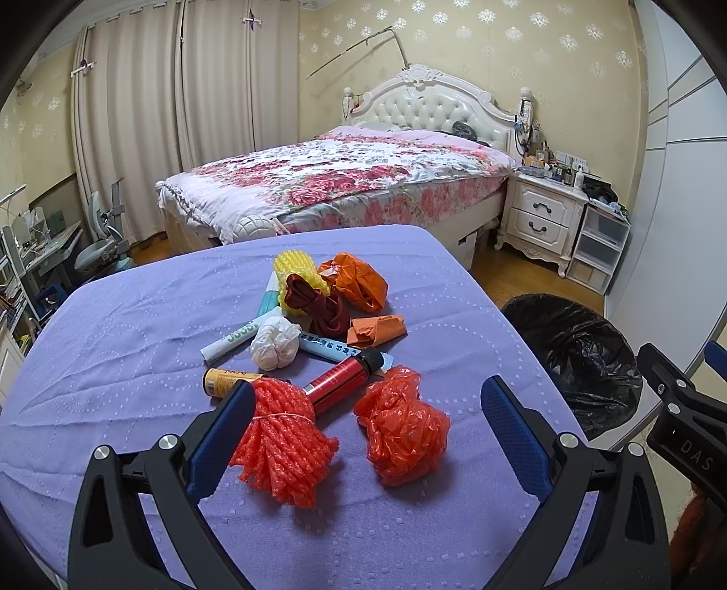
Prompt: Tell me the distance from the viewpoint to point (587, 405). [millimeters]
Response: 298 mm.

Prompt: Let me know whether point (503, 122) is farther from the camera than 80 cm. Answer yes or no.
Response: Yes.

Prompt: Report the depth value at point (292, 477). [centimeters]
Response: 11.6 cm.

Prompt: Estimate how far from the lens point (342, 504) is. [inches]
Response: 5.4 in.

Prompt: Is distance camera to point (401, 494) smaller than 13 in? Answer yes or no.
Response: Yes.

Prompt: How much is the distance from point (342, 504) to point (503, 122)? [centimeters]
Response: 225.7 cm.

